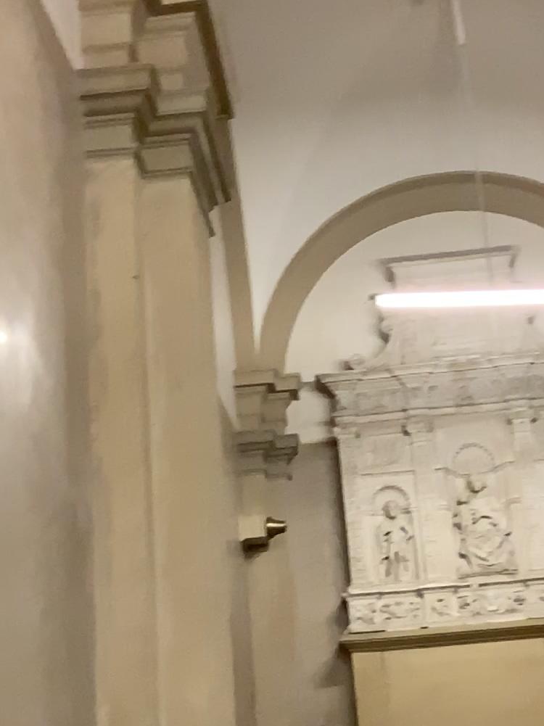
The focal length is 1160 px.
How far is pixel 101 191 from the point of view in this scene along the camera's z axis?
440 cm

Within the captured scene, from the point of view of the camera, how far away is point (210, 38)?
4.82 m

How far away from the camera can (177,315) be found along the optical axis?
173 inches

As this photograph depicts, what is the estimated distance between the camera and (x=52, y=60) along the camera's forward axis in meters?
4.21

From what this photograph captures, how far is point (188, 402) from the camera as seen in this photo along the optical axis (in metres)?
4.30

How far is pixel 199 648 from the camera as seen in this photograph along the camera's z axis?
3.96 meters

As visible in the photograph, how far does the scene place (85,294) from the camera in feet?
13.8

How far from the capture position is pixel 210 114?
4.75m

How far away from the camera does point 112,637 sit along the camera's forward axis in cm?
382
